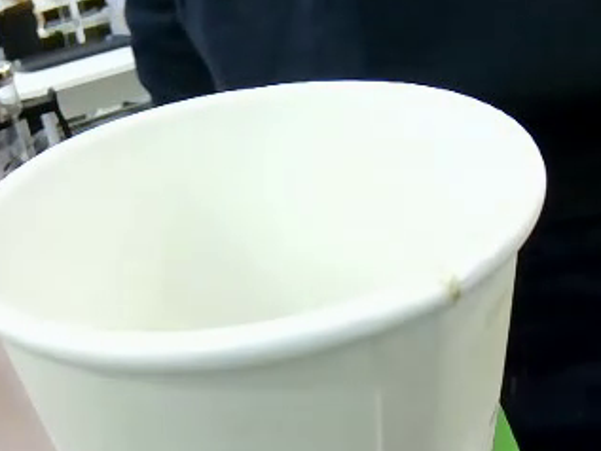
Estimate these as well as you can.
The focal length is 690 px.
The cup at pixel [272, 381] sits 6.7 cm from the camera.
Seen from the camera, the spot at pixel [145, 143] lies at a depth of 13.0 cm.
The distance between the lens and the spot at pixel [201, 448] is 7.2 cm.
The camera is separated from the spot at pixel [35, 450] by 33.5 cm.
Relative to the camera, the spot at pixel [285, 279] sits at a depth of 14.3 cm.
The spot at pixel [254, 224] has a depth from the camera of 14.1 cm.
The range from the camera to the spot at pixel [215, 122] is 13.5 cm.
